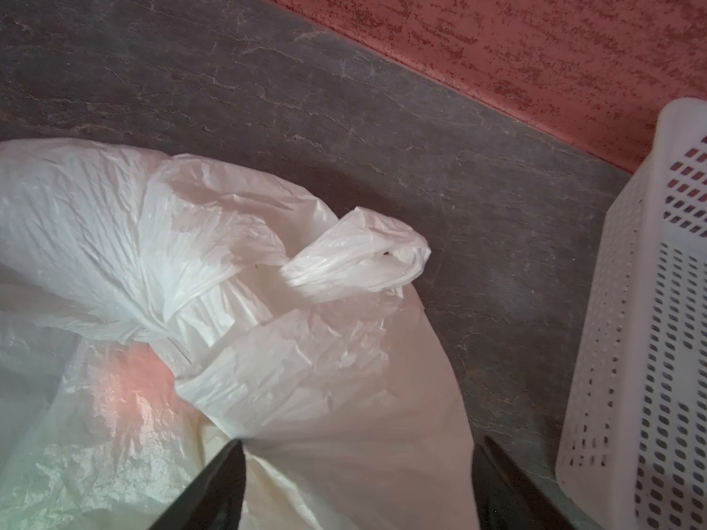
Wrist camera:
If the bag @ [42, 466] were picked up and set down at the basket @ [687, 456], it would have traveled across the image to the right.
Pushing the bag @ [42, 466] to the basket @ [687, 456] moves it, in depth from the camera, farther
